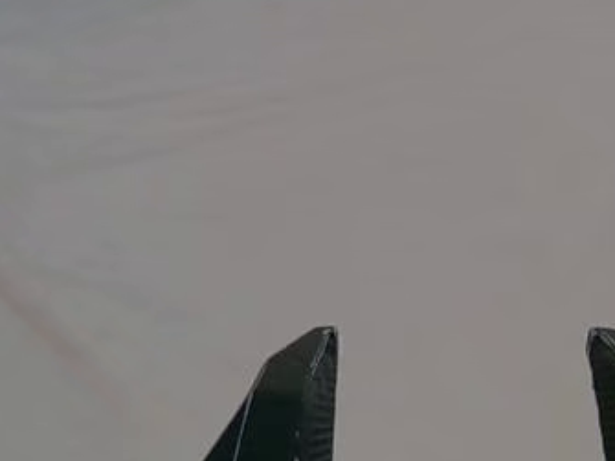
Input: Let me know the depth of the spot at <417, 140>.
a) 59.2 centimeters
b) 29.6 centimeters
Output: a
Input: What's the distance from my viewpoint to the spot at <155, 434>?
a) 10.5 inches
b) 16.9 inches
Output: b
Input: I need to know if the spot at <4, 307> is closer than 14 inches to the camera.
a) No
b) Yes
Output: a
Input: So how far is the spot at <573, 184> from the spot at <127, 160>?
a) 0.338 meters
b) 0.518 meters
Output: a
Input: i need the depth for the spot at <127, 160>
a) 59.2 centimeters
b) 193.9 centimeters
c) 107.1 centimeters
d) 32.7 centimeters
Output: a
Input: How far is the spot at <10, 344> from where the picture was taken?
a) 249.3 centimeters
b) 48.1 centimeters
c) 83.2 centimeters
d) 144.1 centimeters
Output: b
